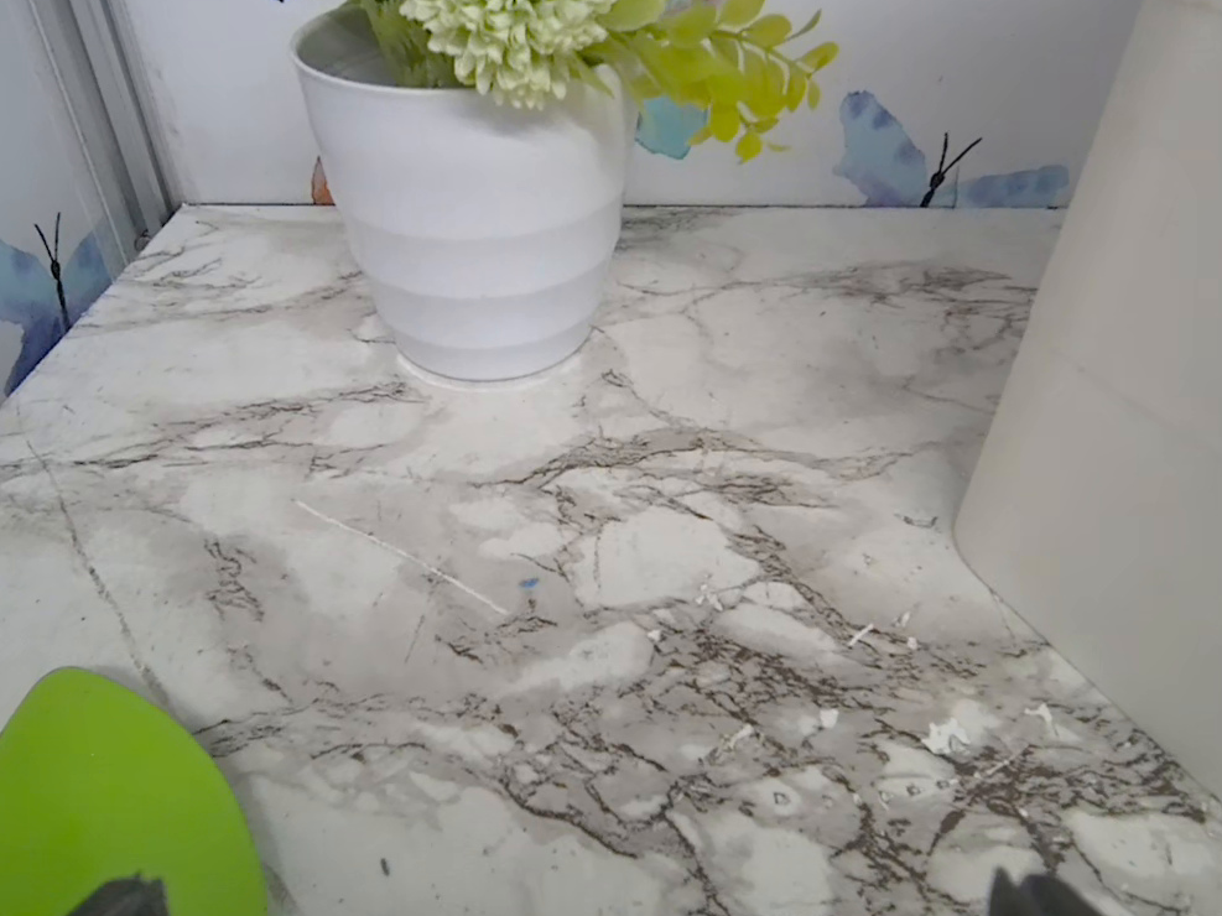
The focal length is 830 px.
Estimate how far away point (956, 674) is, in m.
0.235
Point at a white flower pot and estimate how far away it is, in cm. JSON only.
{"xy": [474, 192], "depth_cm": 27.7}
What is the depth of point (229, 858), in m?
0.194
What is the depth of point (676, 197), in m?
0.493
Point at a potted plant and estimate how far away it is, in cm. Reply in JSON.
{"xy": [483, 68], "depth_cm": 23.4}
